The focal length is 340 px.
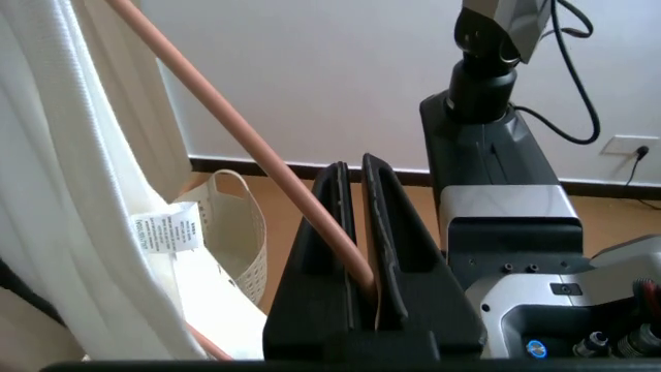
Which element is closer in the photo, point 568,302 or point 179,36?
point 568,302

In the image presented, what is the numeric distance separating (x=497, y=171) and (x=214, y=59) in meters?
1.083

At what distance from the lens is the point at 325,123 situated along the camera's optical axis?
1.362 metres

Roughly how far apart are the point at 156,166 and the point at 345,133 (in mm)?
772

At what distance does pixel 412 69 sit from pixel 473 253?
0.936 m

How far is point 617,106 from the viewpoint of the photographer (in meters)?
1.180

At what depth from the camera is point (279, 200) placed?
1499 mm

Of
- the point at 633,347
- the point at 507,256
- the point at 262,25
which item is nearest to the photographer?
the point at 633,347

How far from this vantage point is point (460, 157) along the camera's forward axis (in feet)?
1.479

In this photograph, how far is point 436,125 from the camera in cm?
49.8

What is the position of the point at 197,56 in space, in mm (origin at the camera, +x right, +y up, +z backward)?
(-465, 463, -1186)

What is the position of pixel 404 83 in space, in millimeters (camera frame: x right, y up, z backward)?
(276, 373, -1210)

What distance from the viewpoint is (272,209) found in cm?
145.9

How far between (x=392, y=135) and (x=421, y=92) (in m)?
0.218

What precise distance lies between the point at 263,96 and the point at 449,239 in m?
1.068

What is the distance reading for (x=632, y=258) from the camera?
1.021ft

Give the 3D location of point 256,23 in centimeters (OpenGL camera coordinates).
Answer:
(-23.5, 53.7, -109.7)

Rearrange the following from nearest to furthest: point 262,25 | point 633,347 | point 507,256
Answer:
point 633,347 → point 507,256 → point 262,25

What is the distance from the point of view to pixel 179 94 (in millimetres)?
1300

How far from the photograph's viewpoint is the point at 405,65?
3.815 feet

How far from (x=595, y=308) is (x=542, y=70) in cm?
107.7

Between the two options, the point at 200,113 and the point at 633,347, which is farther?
the point at 200,113

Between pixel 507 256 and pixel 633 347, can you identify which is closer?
pixel 633 347
